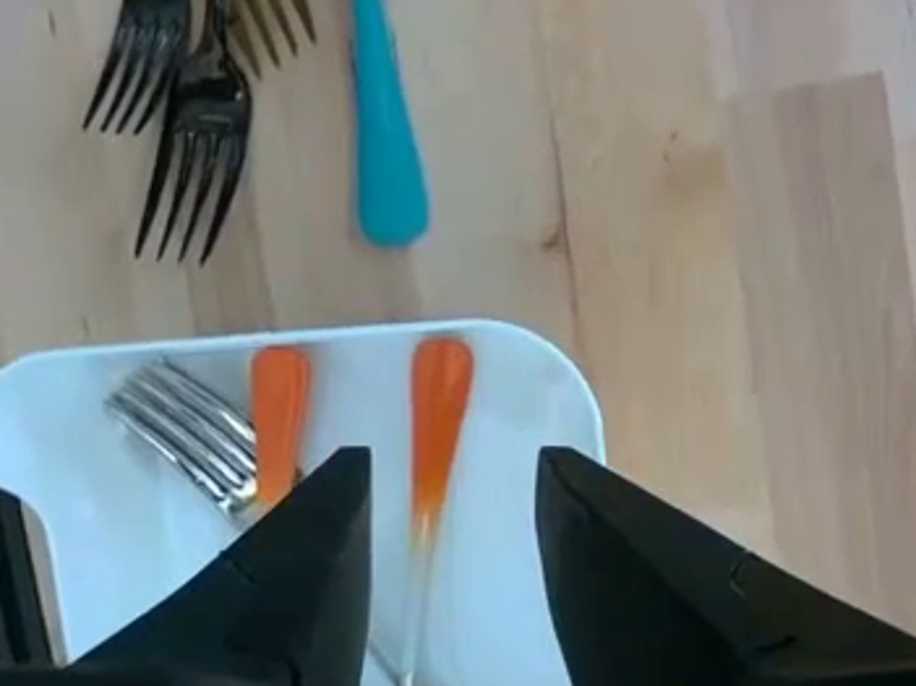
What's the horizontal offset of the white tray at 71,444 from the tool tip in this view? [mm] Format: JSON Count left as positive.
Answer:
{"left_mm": 96}
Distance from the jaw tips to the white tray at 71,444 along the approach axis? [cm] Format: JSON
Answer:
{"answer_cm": 10.6}
